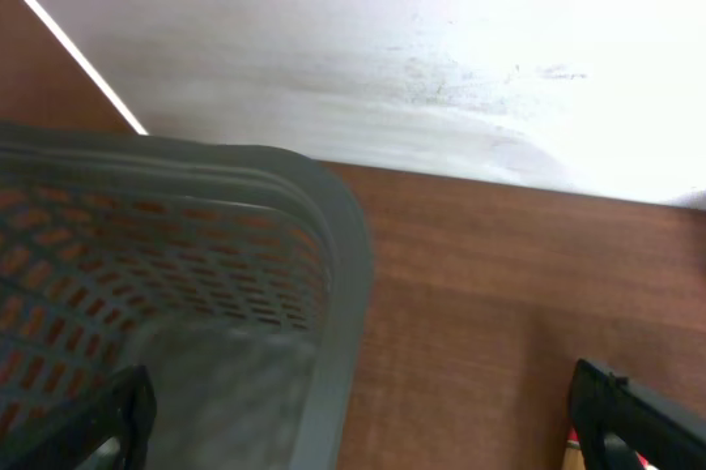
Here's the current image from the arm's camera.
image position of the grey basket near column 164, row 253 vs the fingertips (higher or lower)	Higher.
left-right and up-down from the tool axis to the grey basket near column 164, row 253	Left 15 centimeters / down 8 centimeters.
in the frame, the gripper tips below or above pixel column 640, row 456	Above.
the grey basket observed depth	33 centimeters.
